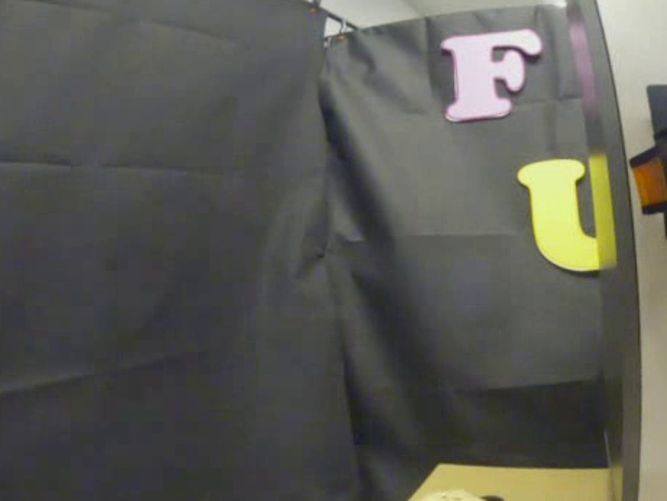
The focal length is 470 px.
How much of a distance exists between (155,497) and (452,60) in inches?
55.84

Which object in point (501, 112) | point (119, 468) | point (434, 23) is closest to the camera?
point (119, 468)

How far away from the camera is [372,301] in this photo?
3.645 feet

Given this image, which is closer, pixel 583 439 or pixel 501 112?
pixel 583 439

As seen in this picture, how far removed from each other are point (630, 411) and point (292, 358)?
0.804 metres

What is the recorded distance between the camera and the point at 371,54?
4.362ft

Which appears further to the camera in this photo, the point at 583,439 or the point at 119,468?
the point at 583,439

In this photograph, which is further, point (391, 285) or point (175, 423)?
point (391, 285)

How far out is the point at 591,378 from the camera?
2.809ft

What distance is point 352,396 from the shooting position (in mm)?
1123

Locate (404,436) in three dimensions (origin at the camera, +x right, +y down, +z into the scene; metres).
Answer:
(0.154, 0.520, 1.052)

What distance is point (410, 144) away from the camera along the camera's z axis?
117.8cm

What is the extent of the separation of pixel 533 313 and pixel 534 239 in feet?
0.643

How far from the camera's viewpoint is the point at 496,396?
37.57 inches

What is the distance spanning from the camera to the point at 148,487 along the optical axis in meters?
0.753

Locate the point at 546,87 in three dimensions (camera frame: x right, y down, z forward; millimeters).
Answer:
(524, -512, 1071)

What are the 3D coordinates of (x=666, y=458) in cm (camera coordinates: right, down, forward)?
(30.0, 22.2, 30.7)

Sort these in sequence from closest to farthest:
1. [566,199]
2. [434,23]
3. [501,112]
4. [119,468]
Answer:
[119,468] < [566,199] < [501,112] < [434,23]

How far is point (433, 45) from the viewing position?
1257mm

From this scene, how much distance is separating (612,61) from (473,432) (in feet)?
3.104

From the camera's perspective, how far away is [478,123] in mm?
1137

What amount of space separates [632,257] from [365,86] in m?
1.123

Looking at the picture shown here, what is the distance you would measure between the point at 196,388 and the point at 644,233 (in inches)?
33.42
